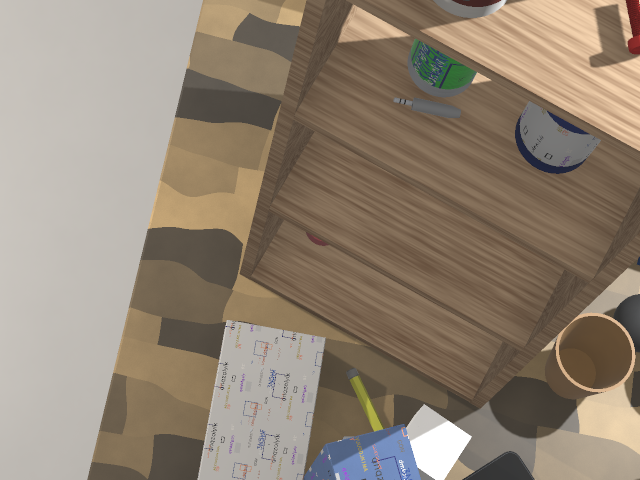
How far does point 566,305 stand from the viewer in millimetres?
1202

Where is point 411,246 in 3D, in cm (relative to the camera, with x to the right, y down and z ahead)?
(7.7, 0.5, 134.5)

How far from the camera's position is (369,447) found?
130.6 cm

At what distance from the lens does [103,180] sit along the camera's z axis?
7.203 feet

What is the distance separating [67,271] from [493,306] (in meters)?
0.946

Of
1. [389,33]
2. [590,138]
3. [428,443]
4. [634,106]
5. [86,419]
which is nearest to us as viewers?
[634,106]

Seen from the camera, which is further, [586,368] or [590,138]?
[586,368]

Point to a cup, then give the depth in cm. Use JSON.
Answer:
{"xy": [590, 357], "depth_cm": 155.9}

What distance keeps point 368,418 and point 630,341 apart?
25.4 cm

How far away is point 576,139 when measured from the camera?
1089mm

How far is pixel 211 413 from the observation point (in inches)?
57.71

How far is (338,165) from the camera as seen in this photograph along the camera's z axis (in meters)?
1.359

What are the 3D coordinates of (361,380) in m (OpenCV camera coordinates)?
(0.039, 0.133, 1.525)

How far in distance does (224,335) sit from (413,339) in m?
0.184

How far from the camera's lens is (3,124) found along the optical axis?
2203 millimetres

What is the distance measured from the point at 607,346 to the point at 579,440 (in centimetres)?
9.5

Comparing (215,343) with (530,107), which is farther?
(215,343)

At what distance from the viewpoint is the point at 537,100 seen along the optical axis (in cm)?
94.8

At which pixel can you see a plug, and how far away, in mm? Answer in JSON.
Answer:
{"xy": [431, 107], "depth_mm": 1148}
